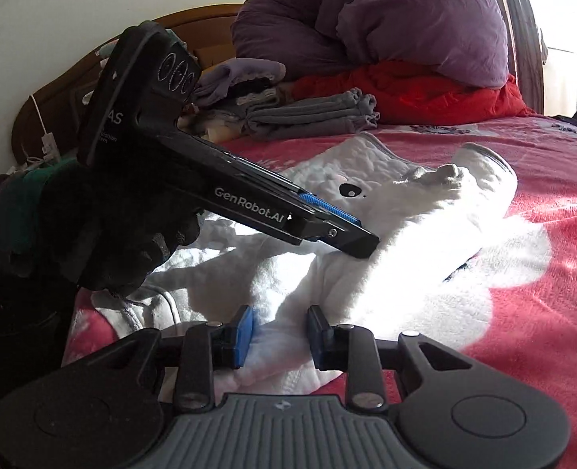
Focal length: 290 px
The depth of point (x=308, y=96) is 69 centimetres.
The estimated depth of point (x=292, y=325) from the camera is 13 centimetres.
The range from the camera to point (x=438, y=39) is 46 centimetres.
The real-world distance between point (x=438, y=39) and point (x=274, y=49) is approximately 45 centimetres.
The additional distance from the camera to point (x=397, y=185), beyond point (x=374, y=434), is 18 centimetres.
